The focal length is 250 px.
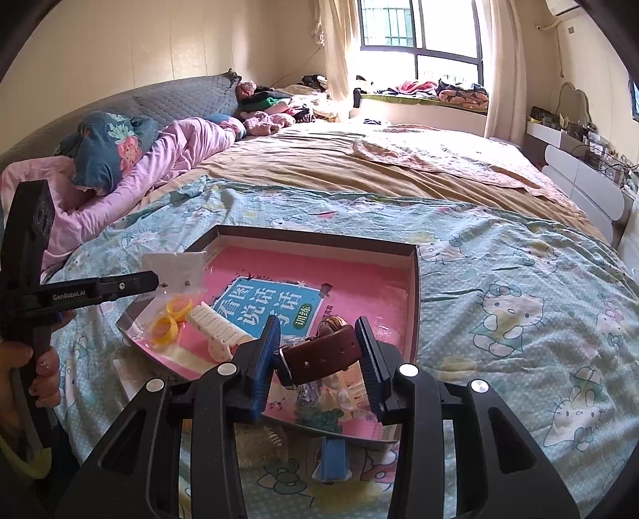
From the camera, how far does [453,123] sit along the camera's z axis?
2017 mm

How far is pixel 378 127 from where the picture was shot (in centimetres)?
120.4

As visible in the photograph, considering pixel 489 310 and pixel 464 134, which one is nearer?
pixel 489 310

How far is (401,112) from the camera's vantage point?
2219 millimetres

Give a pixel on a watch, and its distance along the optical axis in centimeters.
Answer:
(324, 353), 9.3 centimeters

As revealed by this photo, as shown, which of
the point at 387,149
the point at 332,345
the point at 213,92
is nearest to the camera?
the point at 332,345

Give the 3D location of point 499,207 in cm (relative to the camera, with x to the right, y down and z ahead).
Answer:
(40.8, -12.5, 42.8)

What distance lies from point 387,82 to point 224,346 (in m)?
3.235

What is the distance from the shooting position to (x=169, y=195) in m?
0.617

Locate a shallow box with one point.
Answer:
[413, 280]

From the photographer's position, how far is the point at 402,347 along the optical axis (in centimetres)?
21.4

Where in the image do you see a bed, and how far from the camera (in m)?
[499, 256], 0.298 m

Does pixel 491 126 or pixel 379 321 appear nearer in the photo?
pixel 379 321

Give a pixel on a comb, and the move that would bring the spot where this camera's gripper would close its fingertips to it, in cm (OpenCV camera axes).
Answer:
(218,333), offset (-8.9, 2.7, 7.0)

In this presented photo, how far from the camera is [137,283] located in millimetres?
161

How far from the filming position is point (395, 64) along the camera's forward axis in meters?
2.248

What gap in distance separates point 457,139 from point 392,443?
4.457 feet

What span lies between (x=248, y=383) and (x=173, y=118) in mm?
1886

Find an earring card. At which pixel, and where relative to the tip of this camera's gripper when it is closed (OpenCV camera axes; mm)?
[180,273], offset (-128, -27, 75)

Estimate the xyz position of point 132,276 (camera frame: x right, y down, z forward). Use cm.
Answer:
(-15.0, 1.1, 15.8)

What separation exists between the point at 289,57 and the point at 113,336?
316.1 cm

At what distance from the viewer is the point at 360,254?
0.314 m
